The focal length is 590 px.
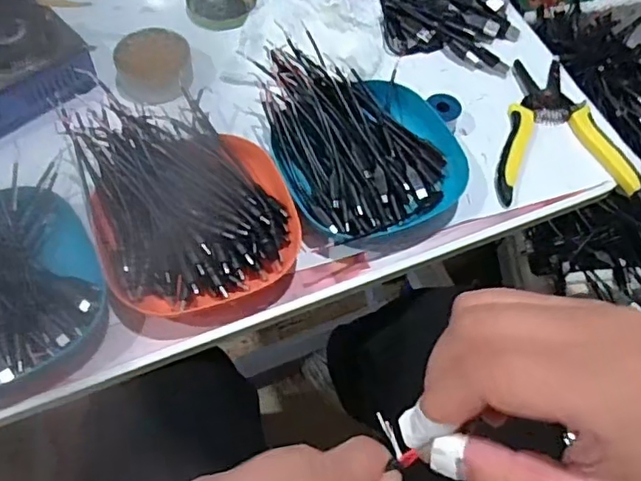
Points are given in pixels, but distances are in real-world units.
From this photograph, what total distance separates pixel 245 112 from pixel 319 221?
0.13 metres

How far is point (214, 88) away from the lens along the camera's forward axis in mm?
515

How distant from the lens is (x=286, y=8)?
0.55 metres

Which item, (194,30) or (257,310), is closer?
(257,310)

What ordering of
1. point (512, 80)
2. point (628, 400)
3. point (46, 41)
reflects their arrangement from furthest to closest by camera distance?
1. point (512, 80)
2. point (46, 41)
3. point (628, 400)

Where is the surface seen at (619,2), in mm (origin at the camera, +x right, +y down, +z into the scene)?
(417, -332, 833)

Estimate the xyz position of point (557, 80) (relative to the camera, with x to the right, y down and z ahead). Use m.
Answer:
(0.215, -0.145, 0.541)

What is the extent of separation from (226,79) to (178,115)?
9.2 centimetres

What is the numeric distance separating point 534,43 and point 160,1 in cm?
36.1

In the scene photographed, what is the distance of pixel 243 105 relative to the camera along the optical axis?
51.0cm

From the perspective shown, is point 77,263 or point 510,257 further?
point 510,257

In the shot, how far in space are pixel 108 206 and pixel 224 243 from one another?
89 mm

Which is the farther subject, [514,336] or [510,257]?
[510,257]

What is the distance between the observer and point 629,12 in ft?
2.72

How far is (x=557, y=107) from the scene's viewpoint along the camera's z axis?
0.52m

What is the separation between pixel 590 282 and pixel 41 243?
574mm

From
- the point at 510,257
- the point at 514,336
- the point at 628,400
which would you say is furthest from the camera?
the point at 510,257

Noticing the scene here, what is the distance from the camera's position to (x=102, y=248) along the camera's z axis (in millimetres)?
401

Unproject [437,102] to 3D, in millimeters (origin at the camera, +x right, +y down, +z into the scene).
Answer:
(97, -115, 493)

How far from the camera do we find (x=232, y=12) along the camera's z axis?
0.56 metres

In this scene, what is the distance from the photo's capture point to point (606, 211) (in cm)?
71.6

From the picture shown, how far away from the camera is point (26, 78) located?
0.46 metres

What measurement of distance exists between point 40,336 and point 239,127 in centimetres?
22.6
